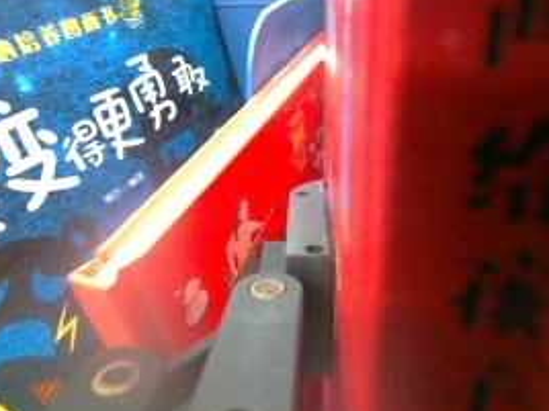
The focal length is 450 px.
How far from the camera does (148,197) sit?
218mm

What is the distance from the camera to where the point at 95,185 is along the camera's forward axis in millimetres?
195

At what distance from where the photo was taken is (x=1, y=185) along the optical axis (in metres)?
0.16

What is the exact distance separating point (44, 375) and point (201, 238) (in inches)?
4.59

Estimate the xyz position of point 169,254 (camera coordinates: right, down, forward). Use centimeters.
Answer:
(-2.4, 1.1, 10.4)

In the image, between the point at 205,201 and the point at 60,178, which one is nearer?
the point at 205,201

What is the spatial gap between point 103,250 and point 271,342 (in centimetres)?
5.0

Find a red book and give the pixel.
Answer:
(511,183)

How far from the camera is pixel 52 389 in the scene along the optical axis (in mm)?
189

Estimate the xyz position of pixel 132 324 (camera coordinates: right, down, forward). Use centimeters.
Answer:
(-2.7, 2.3, 8.9)

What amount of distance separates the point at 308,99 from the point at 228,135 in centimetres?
4.8

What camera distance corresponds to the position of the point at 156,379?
6.3 cm

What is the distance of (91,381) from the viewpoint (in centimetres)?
6.3

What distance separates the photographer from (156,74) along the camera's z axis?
215mm

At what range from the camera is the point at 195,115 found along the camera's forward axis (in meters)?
0.24

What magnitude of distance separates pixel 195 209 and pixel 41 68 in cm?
10.4

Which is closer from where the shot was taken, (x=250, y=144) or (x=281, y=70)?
(x=250, y=144)

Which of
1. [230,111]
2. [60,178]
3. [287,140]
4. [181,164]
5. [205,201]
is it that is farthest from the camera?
[230,111]
